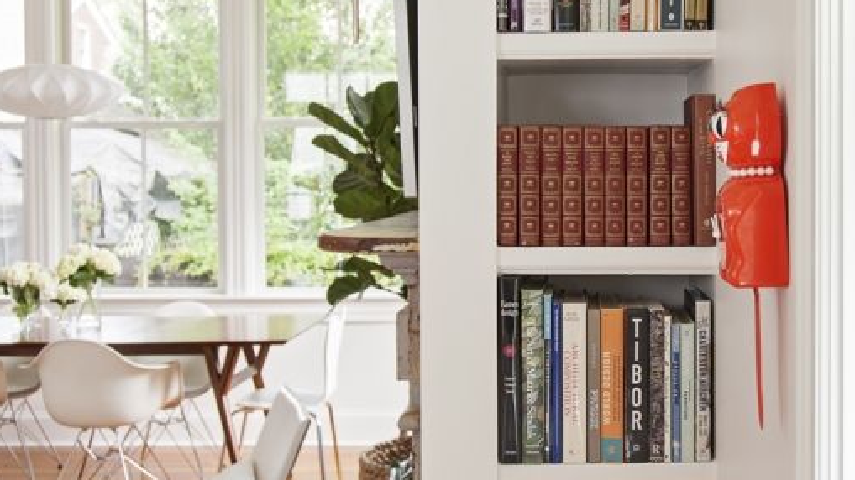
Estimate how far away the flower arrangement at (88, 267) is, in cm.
505.5
